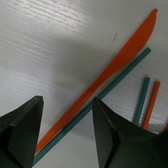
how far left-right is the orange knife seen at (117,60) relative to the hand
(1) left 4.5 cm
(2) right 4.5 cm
2
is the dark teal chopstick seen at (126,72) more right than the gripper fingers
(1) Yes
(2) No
1
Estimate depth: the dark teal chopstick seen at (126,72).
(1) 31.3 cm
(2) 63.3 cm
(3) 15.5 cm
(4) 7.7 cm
3
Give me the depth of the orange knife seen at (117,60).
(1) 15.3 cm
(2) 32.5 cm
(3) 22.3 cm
1
